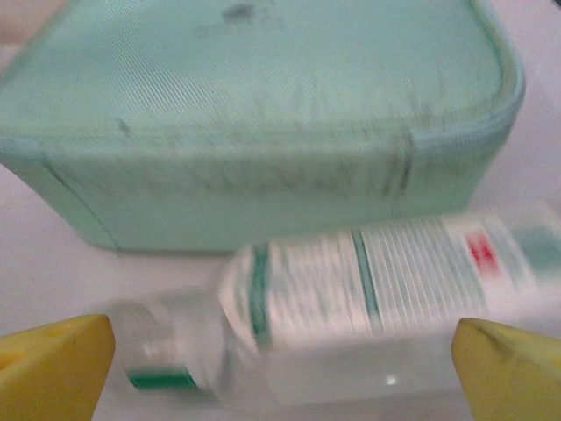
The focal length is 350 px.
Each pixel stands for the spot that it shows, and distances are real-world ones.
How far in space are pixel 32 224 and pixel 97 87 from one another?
0.129 m

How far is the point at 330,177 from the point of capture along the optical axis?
0.146 m

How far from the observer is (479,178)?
0.148 m

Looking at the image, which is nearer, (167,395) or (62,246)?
(167,395)

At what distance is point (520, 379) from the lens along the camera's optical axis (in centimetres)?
7.0

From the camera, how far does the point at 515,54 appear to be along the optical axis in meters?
0.146

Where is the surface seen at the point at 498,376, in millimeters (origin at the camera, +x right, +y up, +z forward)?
(49, -37, 76)

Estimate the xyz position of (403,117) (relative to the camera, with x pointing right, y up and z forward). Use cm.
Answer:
(4.9, 3.6, 13.3)

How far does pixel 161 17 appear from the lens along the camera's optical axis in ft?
0.679

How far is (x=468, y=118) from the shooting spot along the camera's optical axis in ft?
0.423

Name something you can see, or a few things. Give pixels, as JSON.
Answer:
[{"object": "white-and-green bottle", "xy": [386, 285]}]

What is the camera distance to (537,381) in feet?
0.215

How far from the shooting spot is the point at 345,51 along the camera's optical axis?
164 millimetres

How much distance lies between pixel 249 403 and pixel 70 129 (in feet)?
0.477

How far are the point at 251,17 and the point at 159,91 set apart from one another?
0.262 ft

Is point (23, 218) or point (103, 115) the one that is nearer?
point (103, 115)

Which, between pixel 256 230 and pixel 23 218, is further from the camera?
pixel 23 218
